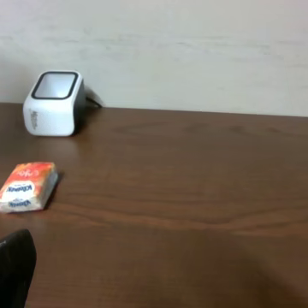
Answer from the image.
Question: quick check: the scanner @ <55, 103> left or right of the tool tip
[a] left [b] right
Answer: [a] left

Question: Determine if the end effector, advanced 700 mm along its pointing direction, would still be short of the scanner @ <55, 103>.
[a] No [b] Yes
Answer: [a] No

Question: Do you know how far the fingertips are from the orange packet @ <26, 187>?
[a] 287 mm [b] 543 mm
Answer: [a] 287 mm

